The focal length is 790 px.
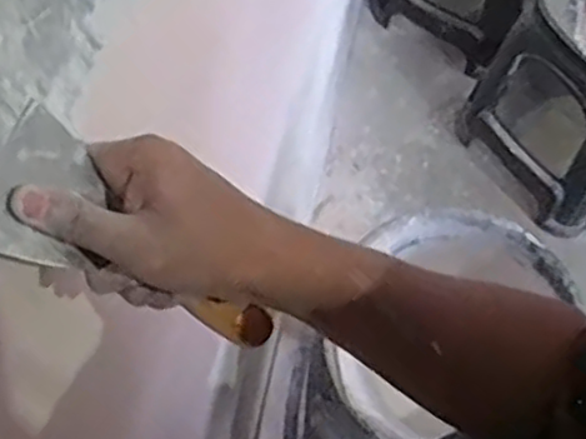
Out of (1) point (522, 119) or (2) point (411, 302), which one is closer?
(2) point (411, 302)

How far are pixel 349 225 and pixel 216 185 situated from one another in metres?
1.336

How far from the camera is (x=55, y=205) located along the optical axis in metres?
0.353

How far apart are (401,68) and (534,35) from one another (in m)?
0.564

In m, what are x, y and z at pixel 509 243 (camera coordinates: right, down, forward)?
(0.265, 0.028, 0.976)

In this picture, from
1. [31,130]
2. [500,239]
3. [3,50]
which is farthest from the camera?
[500,239]

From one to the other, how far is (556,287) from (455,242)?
12.9 centimetres

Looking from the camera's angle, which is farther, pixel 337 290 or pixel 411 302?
pixel 411 302

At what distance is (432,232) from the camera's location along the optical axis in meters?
0.987

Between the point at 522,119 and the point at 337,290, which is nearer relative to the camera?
the point at 337,290

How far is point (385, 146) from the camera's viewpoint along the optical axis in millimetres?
1737

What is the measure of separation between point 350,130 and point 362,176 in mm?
105

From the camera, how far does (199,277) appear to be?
1.224 feet

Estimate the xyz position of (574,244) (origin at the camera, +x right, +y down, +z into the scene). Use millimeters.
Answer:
(592, 52, 1679)

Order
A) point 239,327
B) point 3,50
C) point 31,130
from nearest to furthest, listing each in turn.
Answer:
1. point 3,50
2. point 31,130
3. point 239,327

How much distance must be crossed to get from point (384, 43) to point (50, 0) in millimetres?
1596

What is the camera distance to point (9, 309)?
1.299 ft

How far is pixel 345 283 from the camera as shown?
0.391m

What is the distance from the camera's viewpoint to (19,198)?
1.145 feet

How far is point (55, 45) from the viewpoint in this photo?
1.231ft

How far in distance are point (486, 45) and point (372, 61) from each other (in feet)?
0.859

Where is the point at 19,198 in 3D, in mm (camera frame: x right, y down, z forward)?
(-120, -9, 349)

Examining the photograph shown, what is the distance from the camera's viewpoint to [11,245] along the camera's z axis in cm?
35.1
